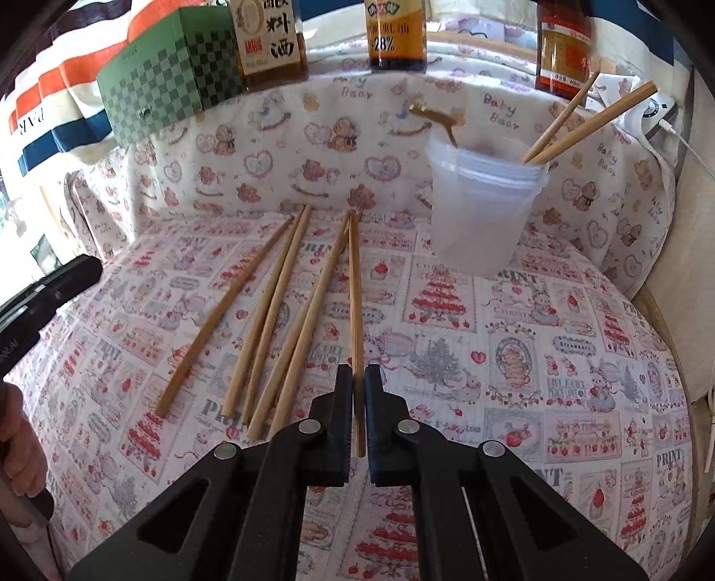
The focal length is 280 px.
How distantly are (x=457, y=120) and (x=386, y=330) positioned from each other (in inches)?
7.60

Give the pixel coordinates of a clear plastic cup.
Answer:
(483, 214)

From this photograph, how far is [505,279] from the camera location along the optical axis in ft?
0.69

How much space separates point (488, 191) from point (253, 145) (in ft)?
0.77

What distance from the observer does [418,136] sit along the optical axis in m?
0.21

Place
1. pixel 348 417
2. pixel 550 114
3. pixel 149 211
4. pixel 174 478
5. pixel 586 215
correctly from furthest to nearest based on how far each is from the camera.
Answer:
1. pixel 149 211
2. pixel 586 215
3. pixel 550 114
4. pixel 174 478
5. pixel 348 417

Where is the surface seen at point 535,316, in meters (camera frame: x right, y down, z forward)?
(0.140, 0.012, 0.183)

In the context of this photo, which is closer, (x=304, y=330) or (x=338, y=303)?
(x=304, y=330)

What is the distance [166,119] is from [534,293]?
0.41 meters

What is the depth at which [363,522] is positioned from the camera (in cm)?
10.6

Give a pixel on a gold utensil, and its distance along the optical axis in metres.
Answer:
(435, 116), 0.120 metres

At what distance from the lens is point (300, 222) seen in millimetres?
275

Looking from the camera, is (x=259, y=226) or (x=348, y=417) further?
(x=259, y=226)

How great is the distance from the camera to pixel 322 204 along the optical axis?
290mm

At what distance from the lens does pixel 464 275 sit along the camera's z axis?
217 millimetres

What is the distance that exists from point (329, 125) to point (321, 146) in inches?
0.96

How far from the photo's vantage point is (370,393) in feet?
0.31

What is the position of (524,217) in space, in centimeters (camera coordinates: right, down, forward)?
(12.6, -6.4, 17.3)

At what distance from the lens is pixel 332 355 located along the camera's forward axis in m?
0.18
